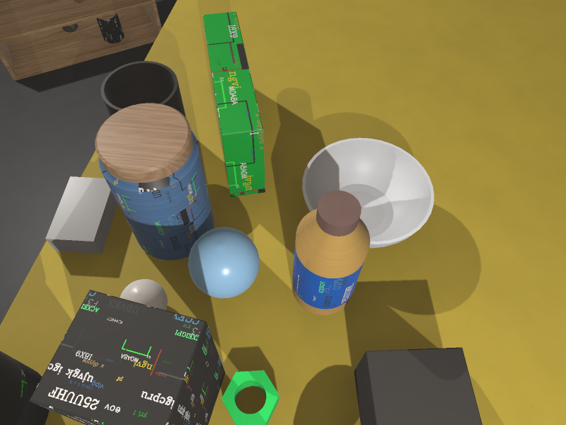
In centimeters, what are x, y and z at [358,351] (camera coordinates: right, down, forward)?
(6.5, 11.9, 38.1)

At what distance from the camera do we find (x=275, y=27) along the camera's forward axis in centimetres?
63.0

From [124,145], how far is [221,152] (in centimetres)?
18.3

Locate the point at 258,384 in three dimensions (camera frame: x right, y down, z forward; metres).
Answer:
(-0.019, 0.136, 0.352)

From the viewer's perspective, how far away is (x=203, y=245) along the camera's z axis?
36.9 cm

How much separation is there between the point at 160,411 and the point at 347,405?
0.175m

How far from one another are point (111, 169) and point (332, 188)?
0.229 m

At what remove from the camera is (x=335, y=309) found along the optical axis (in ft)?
1.281

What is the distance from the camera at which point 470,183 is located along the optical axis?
1.584 ft

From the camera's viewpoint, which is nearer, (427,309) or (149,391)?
(149,391)

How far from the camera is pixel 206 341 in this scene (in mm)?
279

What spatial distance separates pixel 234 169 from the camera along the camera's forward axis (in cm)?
43.0

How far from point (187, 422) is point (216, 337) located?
110mm

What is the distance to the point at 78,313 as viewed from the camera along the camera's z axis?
0.872 ft

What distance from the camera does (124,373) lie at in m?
0.247

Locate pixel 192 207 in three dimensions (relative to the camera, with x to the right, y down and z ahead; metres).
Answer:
(-0.075, -0.004, 0.372)

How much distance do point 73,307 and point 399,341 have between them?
0.291 m

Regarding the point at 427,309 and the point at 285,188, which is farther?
the point at 285,188

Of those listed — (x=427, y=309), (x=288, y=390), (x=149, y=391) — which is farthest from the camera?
(x=427, y=309)

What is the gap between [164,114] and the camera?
1.127 feet

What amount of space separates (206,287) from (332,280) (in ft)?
0.348

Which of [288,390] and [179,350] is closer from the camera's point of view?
[179,350]

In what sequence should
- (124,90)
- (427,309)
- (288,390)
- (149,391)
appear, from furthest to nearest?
(124,90) → (427,309) → (288,390) → (149,391)
